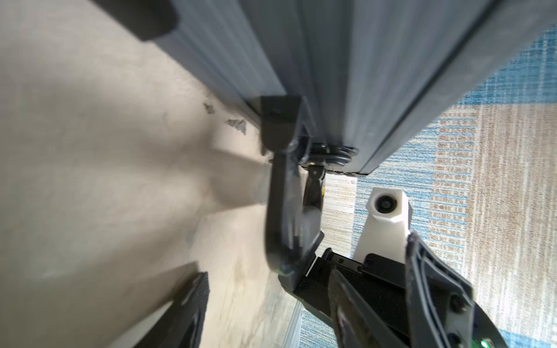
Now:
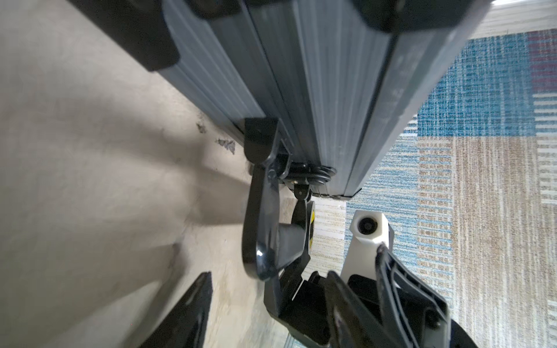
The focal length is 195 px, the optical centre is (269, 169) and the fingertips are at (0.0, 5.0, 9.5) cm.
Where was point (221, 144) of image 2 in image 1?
[231, 124]
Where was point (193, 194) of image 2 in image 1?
[204, 183]
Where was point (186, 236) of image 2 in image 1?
[199, 227]
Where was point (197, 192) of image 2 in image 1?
[208, 180]
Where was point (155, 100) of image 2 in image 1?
[153, 78]
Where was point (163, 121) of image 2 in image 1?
[165, 104]
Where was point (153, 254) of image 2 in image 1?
[165, 251]
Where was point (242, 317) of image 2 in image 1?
[256, 293]
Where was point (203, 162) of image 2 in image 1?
[213, 145]
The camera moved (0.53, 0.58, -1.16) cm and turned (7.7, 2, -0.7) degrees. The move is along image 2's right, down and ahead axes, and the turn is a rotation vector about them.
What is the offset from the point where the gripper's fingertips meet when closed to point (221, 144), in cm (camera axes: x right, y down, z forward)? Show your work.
Match in image 1: (231, 124)
Lens distortion: small
With the camera's turn undone = (231, 124) rotated by (-7.7, -2, 0.7) degrees = (225, 150)
Disparity in y = 150 − 144 = 6 px, too small to triangulate
Depth ≈ 12.3 cm
Right of the camera = (x − centre x) × depth ÷ focal length = (221 − 269) × 12.3 ÷ 195 = -3.0 cm
Down from the camera = (y − centre y) × depth ÷ focal length = (144 − 169) × 12.3 ÷ 195 = -1.6 cm
From the fingertips = (right, down, depth) − fingertips = (-3.0, -1.6, 12.3) − (0.0, 5.0, 9.5) = (-3.0, -6.6, 2.8) cm
Between the fingers? no
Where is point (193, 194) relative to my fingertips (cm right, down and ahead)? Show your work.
Match in image 1: (204, 183)
Lens distortion: small
With the camera's turn undone = (204, 183) rotated by (-7.7, -2, 0.7) degrees = (195, 209)
Disparity in y = 209 − 194 = 15 px
Pixels from centre = 209 − 169 = 40 px
Depth = (focal length × move down − pixels from centre × move ahead) ÷ disparity = (195 × 0.58 − 40 × (-1.16)) ÷ 15 = (113.1 − (-46.4)) ÷ 15 = 159.5 ÷ 15 = 10.6 cm
Right of the camera = (x − centre x) × depth ÷ focal length = (193 − 269) × 10.6 ÷ 195 = -4.1 cm
Down from the camera = (y − centre y) × depth ÷ focal length = (194 − 169) × 10.6 ÷ 195 = 1.4 cm
From the fingertips = (right, down, depth) − fingertips = (-4.1, 1.4, 10.6) − (0.0, 5.0, 9.5) = (-4.1, -3.6, 1.1) cm
Between the fingers? no
